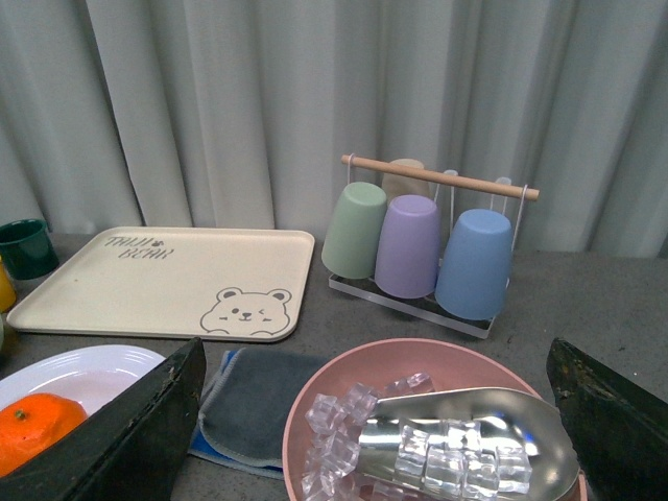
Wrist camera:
### If a vertical crop line were drawn between the orange located at x=36, y=422 and the metal scoop located at x=518, y=420, which side, left or right, should you keep to retain the orange located at x=36, y=422?
left

### To switch this shot from landscape to portrait, suppose you rotate it a quarter turn to the right, clockwise. Would the metal scoop located at x=518, y=420 then sit below or above the orange located at x=36, y=422?
below

### Would swinging the camera left bring the plate located at x=94, y=375 closer to the middle of the image?
yes

### Turning the picture 90 degrees anticlockwise into portrait, which half would hold the plate located at x=94, y=375, the bottom or top?
bottom

